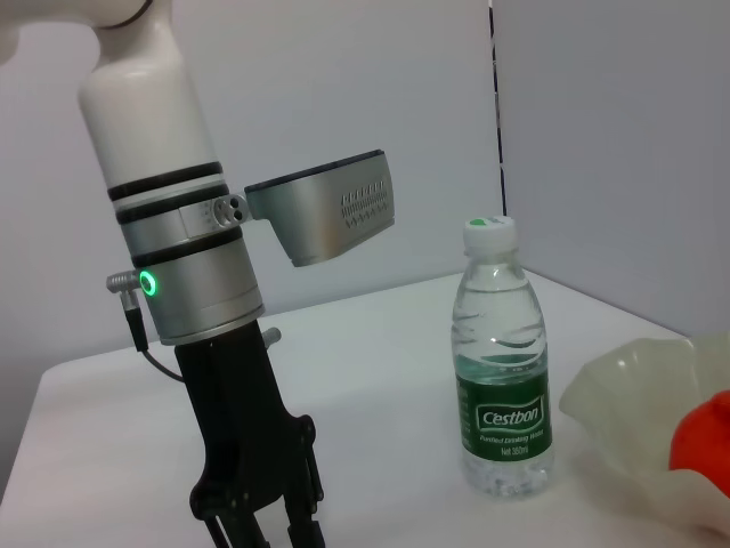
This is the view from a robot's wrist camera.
How far is the spot at <648, 450> from where the picture was taken?
A) 88.6 centimeters
B) 13.3 centimeters
C) 25.1 centimeters
D) 47.1 centimeters
D

Distance from the spot at <236, 499> to the green label at <507, 418>?
A) 12.4 centimeters
B) 26.9 centimeters
C) 8.4 centimeters
D) 18.2 centimeters
D

From the viewpoint of this shot, is the green label at <507, 418> under 30 centimeters away?
A) Yes
B) No
B

What distance separates the spot at <217, 225> from the camera?
A) 46.8 centimeters
B) 32.4 centimeters
C) 67.6 centimeters
D) 97.8 centimeters
B

in the picture how much farther away the spot at <294, 270> is than the spot at <236, 499>
A) 108.0 centimeters
B) 56.2 centimeters
B

Tell me the distance between the camera and the spot at <559, 202>.
A) 81.4 centimeters
B) 33.1 centimeters
C) 51.9 centimeters
D) 21.1 centimeters
A

